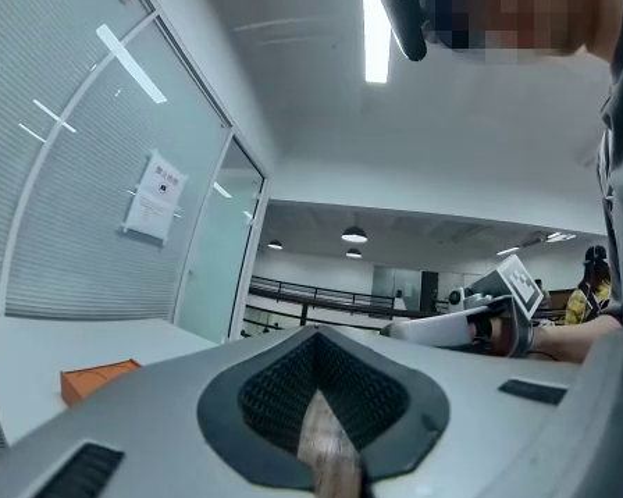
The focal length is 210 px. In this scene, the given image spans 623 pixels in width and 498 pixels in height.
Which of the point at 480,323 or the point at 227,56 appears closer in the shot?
the point at 480,323

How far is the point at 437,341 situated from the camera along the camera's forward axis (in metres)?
0.168

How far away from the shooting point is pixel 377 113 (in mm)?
2543

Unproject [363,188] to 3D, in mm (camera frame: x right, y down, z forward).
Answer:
(635, -727, 2422)

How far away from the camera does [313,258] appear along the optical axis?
6.617m

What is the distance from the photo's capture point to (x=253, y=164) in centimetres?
221.9

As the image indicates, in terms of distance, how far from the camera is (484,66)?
1.395 metres

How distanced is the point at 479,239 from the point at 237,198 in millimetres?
7364

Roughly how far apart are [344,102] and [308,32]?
111.3 centimetres

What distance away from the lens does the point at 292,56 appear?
1840mm

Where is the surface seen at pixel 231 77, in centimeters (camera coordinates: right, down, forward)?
(-72.4, -147.2, 140.6)

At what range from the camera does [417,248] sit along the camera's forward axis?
6069 mm

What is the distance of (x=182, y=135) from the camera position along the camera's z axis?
3.796ft

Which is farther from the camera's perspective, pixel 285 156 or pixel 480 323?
pixel 285 156

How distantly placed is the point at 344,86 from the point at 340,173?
116.6 centimetres

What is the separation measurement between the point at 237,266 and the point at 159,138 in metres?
1.579

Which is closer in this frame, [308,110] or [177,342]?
[177,342]

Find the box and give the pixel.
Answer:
[98, 381]
